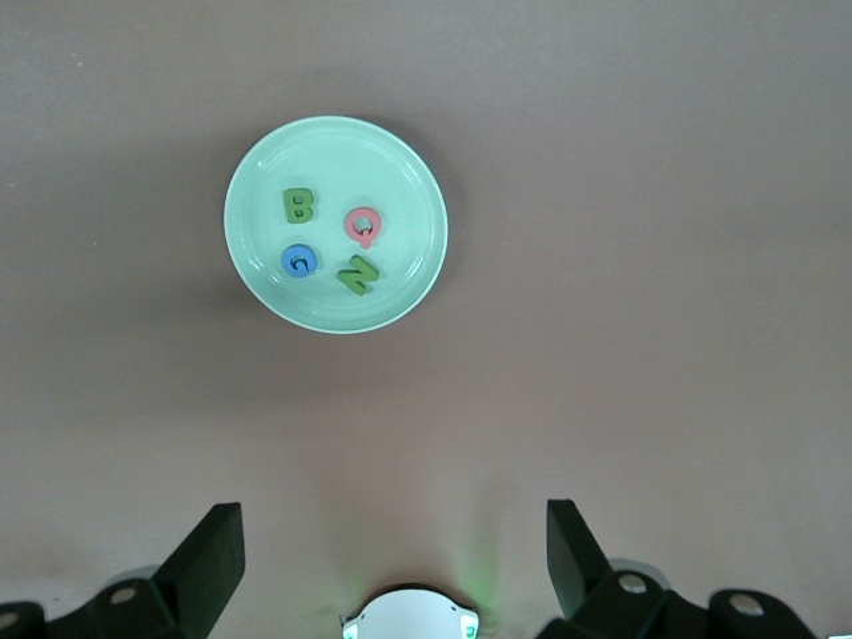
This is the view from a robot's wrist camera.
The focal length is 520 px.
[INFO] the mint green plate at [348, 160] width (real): 0.20 m
